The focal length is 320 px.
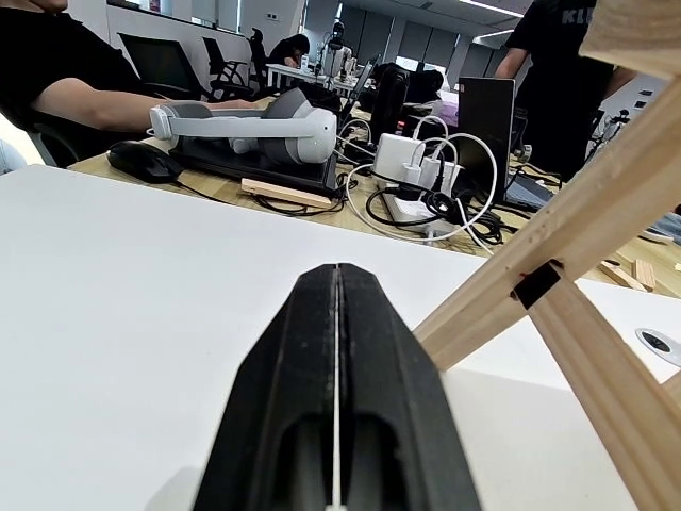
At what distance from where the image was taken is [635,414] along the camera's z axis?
101mm

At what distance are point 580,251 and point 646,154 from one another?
0.147 feet

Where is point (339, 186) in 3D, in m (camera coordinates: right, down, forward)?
(0.001, -0.143, 0.576)

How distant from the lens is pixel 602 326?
118 mm

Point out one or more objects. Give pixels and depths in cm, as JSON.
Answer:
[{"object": "crossbar", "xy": [563, 229], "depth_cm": 13.0}]

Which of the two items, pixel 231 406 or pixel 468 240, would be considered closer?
pixel 231 406

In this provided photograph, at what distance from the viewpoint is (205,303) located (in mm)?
268

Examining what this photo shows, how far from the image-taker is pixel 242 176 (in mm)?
513

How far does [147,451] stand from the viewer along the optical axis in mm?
166

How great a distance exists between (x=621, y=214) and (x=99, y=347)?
0.951 feet

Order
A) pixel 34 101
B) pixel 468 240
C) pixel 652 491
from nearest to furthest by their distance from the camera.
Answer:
pixel 652 491, pixel 468 240, pixel 34 101

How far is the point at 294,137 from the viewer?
50.5 cm

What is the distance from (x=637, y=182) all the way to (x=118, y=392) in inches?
10.54

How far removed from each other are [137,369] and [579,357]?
0.236m

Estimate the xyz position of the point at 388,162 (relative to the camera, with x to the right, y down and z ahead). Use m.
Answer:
(0.082, -0.173, 0.534)

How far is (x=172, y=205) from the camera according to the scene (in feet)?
1.326

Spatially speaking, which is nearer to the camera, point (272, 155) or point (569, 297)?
point (569, 297)

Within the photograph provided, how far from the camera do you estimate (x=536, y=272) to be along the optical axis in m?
0.148
